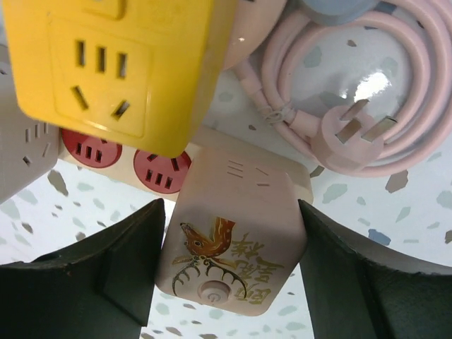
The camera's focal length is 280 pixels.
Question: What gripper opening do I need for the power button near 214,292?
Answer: The real-world width of the power button near 214,292 is close to 0.013 meters.

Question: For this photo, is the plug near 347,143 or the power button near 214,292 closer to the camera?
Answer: Of the plug near 347,143 and the power button near 214,292, the one in front from the camera's view is the power button.

